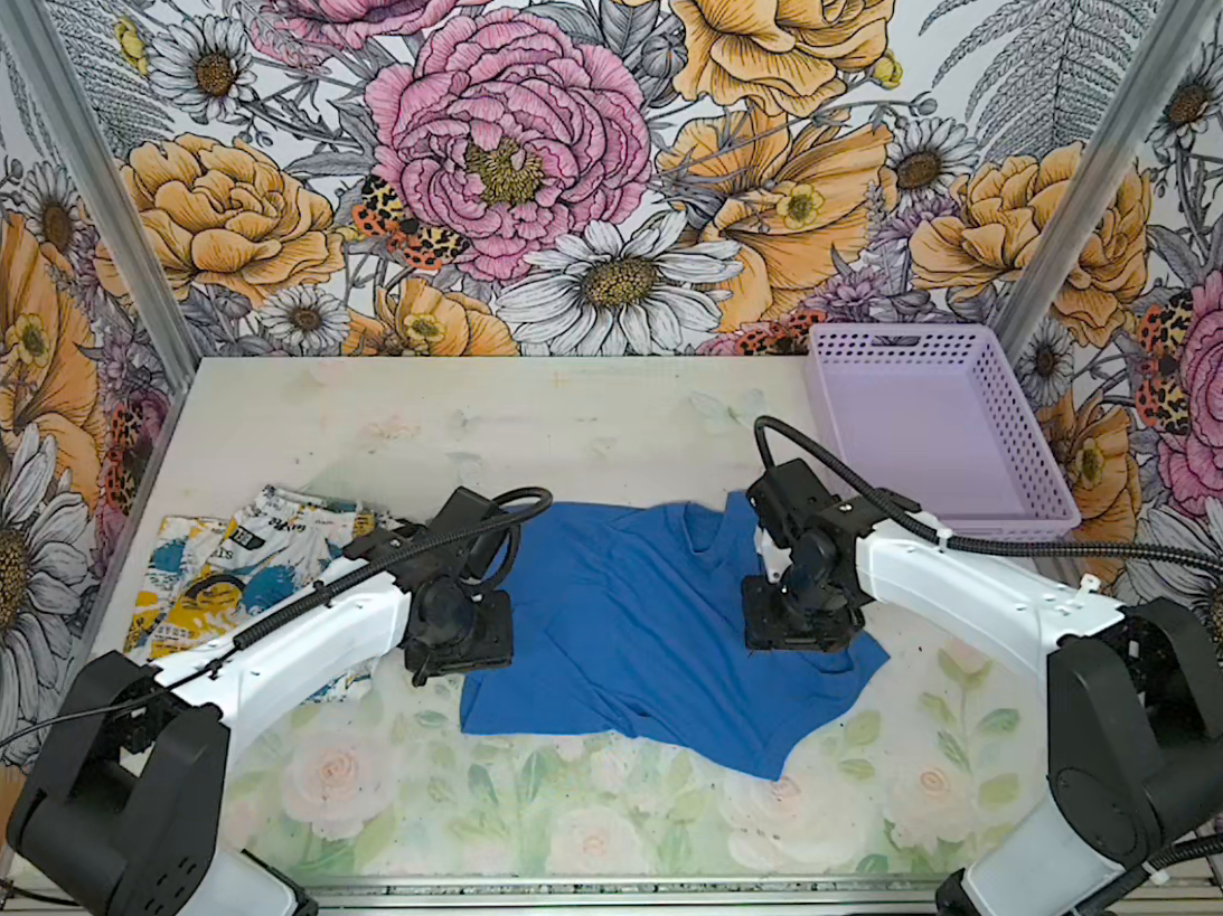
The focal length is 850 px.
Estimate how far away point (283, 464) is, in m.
1.131
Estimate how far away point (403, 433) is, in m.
1.156
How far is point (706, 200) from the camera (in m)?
1.079
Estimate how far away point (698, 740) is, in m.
0.875
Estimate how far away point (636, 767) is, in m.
0.870
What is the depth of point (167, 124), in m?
0.991
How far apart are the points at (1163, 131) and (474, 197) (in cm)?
78.6
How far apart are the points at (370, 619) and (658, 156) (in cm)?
69.1
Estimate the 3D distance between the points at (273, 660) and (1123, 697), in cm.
48.1
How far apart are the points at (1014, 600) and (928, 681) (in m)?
0.448
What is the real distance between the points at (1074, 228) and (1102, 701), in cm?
81.6
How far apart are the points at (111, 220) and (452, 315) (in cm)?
44.4
